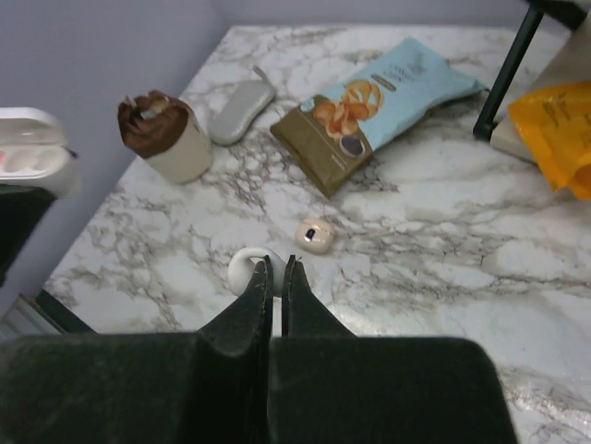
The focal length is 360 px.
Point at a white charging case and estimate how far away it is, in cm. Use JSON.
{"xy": [35, 157], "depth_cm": 18.9}
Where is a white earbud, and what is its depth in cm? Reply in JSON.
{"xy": [241, 268], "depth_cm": 14.9}
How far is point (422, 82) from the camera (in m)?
0.513
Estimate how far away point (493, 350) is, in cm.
37.4
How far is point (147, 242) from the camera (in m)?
0.630
